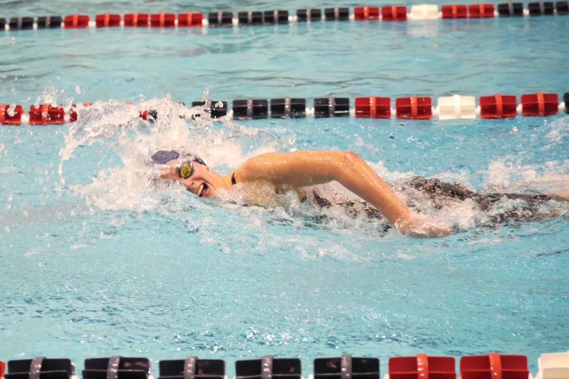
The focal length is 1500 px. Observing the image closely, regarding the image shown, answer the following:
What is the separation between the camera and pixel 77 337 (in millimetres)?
5977

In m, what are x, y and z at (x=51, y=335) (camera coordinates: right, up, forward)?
(-0.94, -0.59, 6.05)

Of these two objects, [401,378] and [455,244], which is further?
[455,244]

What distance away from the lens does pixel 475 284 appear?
646 centimetres

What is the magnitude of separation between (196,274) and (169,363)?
6.12 ft

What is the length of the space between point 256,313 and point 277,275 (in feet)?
2.12

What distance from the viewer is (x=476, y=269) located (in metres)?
6.72

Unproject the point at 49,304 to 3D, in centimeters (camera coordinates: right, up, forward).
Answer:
(-102, -50, 652)

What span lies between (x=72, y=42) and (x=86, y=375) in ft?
35.2

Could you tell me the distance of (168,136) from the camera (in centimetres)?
960

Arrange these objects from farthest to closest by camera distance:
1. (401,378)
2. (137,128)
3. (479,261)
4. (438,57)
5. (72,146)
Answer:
(438,57) → (137,128) → (72,146) → (479,261) → (401,378)

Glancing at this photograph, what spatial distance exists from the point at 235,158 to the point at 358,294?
356 centimetres

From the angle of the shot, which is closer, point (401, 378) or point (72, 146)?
point (401, 378)

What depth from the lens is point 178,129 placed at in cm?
959

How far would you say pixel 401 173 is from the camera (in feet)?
30.7

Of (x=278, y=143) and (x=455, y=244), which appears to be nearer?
(x=455, y=244)

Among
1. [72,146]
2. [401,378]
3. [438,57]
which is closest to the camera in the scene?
[401,378]

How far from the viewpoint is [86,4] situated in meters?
18.7

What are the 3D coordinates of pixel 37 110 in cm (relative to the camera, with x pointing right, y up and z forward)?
(-189, 61, 1145)

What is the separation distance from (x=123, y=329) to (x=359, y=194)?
1378mm

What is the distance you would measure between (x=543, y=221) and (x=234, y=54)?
7.62 meters

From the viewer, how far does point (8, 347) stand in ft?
19.4

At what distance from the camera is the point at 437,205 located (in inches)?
293
